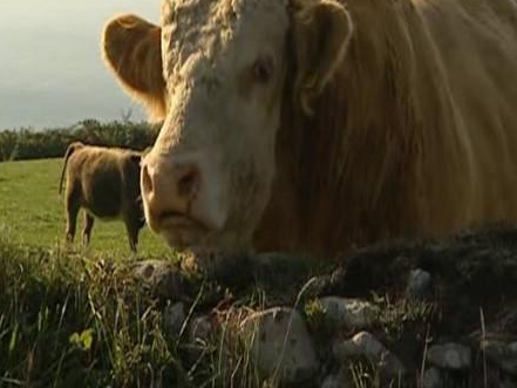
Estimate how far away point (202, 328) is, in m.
4.766
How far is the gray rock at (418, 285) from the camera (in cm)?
483.2
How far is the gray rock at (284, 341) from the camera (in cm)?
464.5
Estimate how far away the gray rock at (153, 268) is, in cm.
509.4
